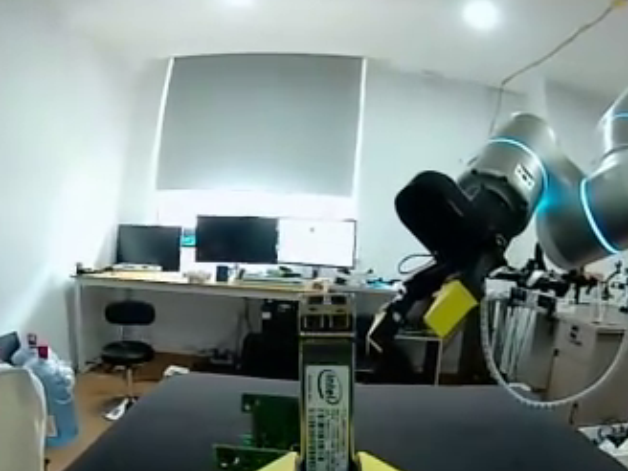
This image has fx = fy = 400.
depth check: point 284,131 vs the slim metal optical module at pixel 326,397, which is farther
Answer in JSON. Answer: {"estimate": "point 284,131"}
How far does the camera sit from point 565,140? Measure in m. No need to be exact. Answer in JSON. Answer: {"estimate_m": 2.8}
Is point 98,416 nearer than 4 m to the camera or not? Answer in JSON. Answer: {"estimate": true}
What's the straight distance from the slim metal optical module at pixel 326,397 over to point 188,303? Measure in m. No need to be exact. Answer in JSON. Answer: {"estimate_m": 3.1}
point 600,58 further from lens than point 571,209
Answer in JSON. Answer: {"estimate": true}
